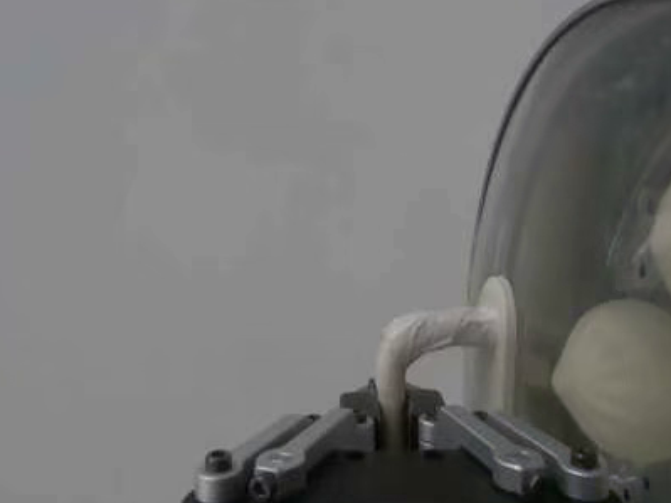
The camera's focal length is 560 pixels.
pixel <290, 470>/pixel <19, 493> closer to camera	pixel <290, 470>
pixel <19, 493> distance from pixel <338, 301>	0.331 meters
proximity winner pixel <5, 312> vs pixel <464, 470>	pixel <464, 470>
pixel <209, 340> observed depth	0.493 meters
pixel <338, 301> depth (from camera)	0.495 meters
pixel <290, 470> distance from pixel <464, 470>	0.053 meters
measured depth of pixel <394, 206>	0.493 meters
